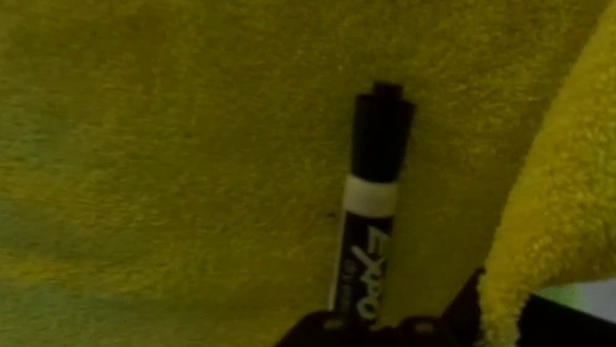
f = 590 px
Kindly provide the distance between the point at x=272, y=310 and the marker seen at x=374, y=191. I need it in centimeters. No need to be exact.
7 cm
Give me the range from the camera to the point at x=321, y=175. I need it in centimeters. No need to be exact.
19 cm
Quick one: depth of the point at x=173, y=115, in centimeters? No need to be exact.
20 cm
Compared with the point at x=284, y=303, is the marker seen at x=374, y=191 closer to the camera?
Yes
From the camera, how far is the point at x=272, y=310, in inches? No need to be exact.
8 in
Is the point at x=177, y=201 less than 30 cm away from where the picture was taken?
Yes
